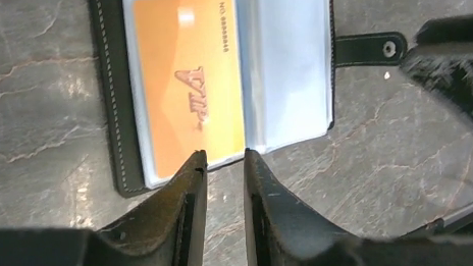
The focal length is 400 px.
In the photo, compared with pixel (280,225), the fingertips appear higher.
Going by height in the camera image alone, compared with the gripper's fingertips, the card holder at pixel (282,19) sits higher.
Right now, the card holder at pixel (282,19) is 105 mm from the gripper tips.
